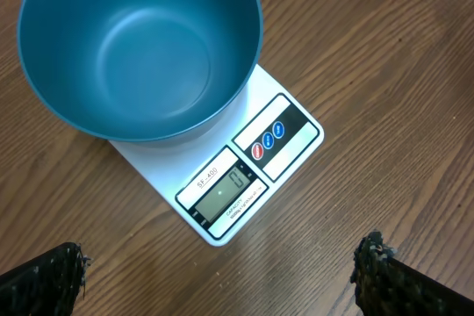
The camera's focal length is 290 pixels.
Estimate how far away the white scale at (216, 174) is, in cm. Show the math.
True size ≈ 15.0 cm
Edge pixels: (164, 196), (277, 83)
Size in the image = √((277 − 164)² + (196 − 83)²) = 160 px
Depth = focal length × true size / size in the image = 290 × 15.0 / 160 = 27.2 cm
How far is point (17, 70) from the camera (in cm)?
29.5
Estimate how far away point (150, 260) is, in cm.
26.2
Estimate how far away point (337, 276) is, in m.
0.26
